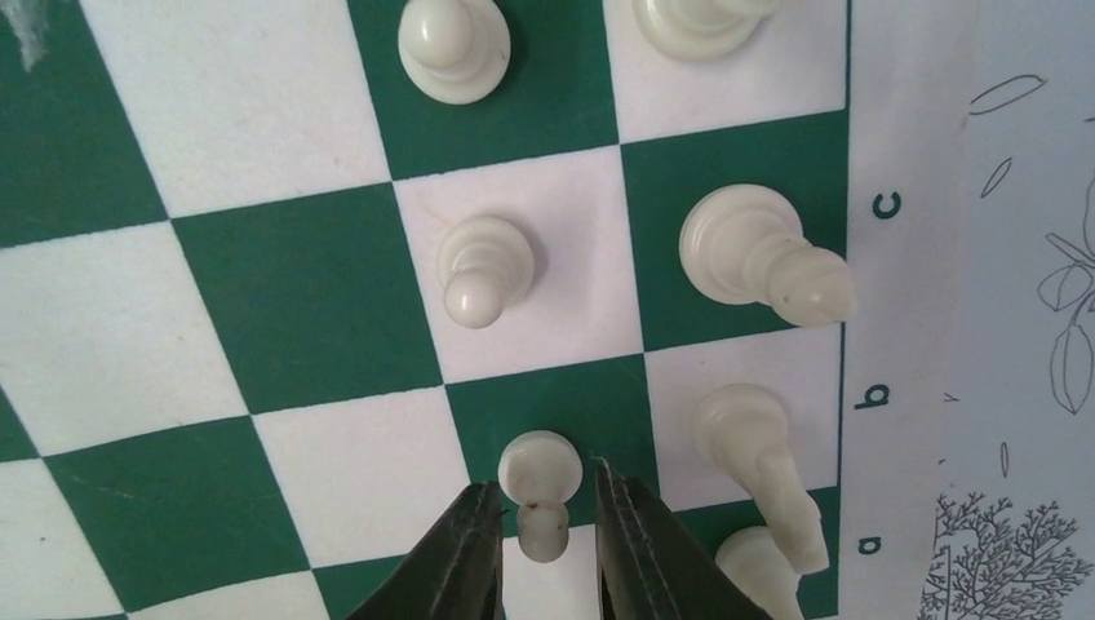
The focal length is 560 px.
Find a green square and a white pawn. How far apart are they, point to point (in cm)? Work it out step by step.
Green square: at (311, 297), depth ≈ 9.5 cm
White pawn: at (540, 468), depth ≈ 10.3 cm
Offset in the image plane ≈ 5.0 cm
Depth offset = 10.3 − 9.5 = 0.8 cm
Total distance = √(offset in the image plane² + depth offset²) = √(5.0² + 0.8²) = 5.1 cm
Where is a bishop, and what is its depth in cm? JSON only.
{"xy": [763, 252], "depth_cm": 7.4}
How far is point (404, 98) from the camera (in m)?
0.09
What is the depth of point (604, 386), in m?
0.10
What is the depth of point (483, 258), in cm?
8.5
